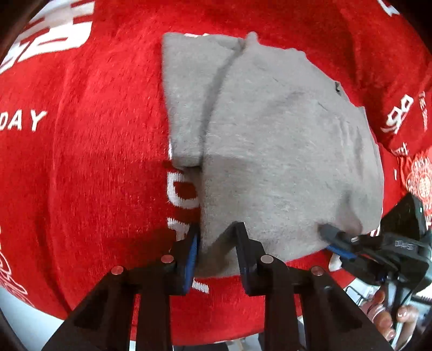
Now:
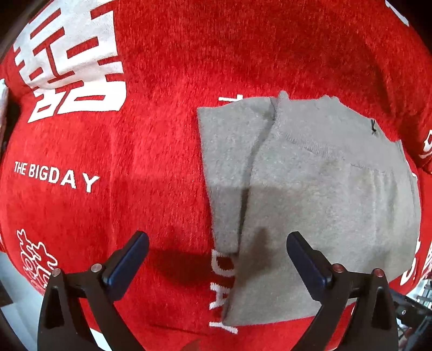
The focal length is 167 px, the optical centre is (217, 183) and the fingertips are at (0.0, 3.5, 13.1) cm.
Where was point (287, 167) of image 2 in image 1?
[255, 88]
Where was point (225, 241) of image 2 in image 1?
[185, 149]
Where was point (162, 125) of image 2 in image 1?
[122, 54]
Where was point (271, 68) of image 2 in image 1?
[243, 14]
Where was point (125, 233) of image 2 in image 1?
[66, 165]
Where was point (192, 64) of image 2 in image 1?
[164, 4]
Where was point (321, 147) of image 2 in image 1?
[289, 81]
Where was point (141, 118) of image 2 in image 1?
[101, 52]
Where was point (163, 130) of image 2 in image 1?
[123, 57]
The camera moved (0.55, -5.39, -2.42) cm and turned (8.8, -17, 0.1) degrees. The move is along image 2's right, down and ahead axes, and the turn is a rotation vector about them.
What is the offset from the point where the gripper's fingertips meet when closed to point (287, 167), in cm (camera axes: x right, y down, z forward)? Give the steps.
In image 1: (255, 88)
Lens distortion: too large to triangulate
Estimated depth ≈ 15.1 cm
Right of the camera ≈ 6.8 cm
Down from the camera ≈ -1.5 cm
Offset = (right, down, depth) - fingertips = (6.8, -1.5, 15.1) - (0.0, 3.5, 13.1) = (6.8, -5.0, 2.0) cm
Between the fingers? no
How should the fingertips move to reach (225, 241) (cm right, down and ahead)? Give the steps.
In image 1: (185, 149)
Lens distortion: small
Corrected for the turn = (185, 149) rotated by (-8.8, 17, -0.1) degrees = (235, 176)
Disparity in y = 176 - 241 = -65 px
Pixels from centre = 176 - 183 = -7 px
Depth = (focal length * move down - pixels from centre * move ahead) / disparity = (167 * (-5.39) - (-7) * (-2.42)) / (-65) = (-900.13 - 16.94) / (-65) = -917.07 / (-65) = 14.1 cm
Right of the camera ≈ 0.7 cm
Down from the camera ≈ 5.1 cm
Offset = (right, down, depth) - fingertips = (0.7, 5.1, 14.1) - (0.0, 3.5, 13.1) = (0.7, 1.6, 1.0) cm
Between the fingers? no
